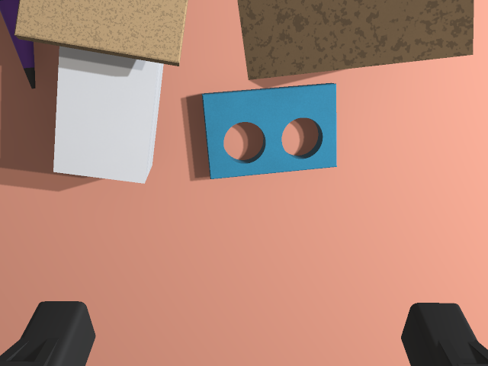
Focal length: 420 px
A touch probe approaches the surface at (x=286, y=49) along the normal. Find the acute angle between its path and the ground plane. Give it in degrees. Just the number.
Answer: 54
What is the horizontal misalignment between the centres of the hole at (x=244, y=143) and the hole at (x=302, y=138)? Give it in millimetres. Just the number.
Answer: 32
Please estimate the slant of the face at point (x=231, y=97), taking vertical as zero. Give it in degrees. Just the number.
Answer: 88
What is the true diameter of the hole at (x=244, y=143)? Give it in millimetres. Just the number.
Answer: 23
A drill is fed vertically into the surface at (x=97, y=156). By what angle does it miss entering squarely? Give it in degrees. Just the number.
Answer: 0
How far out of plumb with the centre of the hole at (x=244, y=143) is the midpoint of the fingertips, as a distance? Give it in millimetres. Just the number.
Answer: 19
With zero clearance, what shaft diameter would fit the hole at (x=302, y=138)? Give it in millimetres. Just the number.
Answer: 23
